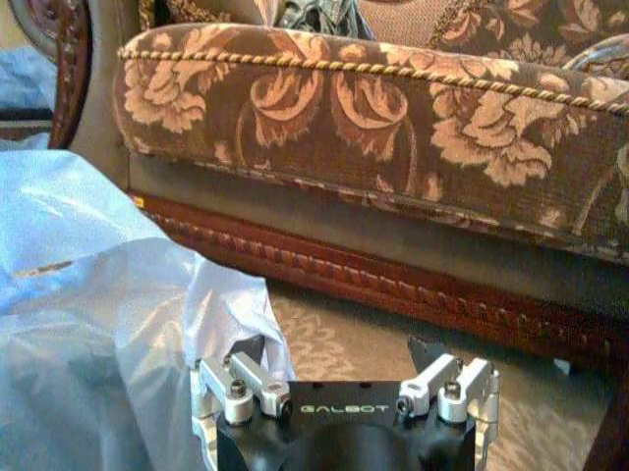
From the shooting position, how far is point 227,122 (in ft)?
1.994

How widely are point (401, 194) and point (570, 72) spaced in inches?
12.31

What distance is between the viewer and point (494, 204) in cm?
52.2

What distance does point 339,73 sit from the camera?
1.832 ft

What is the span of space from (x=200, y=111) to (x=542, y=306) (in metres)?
0.736

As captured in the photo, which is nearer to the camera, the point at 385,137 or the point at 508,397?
the point at 385,137

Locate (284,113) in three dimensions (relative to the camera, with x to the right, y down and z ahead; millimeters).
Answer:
(-60, -177, 583)

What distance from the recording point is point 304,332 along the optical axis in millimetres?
740

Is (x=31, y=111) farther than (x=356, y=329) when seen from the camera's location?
Yes

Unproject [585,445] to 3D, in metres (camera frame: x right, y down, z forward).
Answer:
(0.495, 0.282, 0.589)

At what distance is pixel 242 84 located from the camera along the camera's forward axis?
59.5 cm

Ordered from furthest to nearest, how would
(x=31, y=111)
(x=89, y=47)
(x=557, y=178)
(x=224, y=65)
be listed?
(x=31, y=111), (x=89, y=47), (x=224, y=65), (x=557, y=178)

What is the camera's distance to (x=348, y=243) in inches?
27.47

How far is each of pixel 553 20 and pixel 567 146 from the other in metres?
0.755

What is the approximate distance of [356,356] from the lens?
696 millimetres

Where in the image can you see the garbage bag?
[108,325]

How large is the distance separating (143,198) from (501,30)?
1.139 meters

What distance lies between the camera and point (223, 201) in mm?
744
